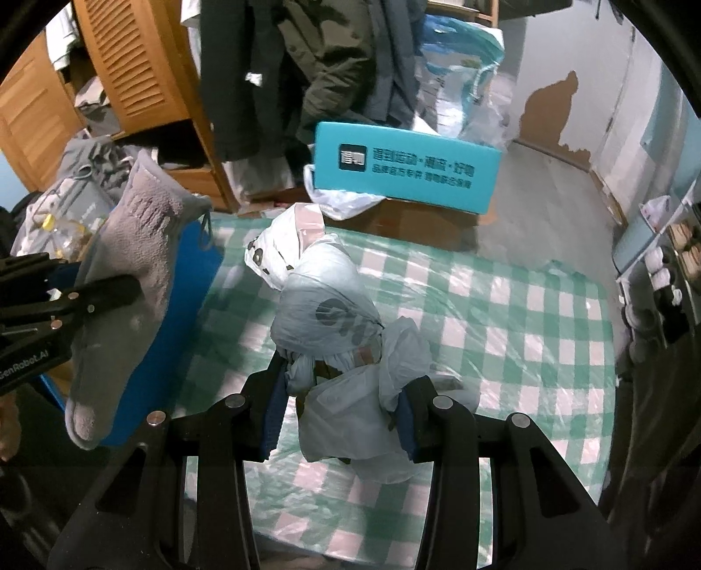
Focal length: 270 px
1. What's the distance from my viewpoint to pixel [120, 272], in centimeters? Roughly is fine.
12 centimeters
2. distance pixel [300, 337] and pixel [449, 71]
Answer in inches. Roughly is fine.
19 inches
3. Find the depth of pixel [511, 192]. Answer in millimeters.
939 millimeters
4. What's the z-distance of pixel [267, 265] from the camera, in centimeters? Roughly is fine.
13 centimeters
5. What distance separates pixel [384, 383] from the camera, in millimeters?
92 millimeters
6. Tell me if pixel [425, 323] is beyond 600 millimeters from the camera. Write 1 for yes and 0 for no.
0
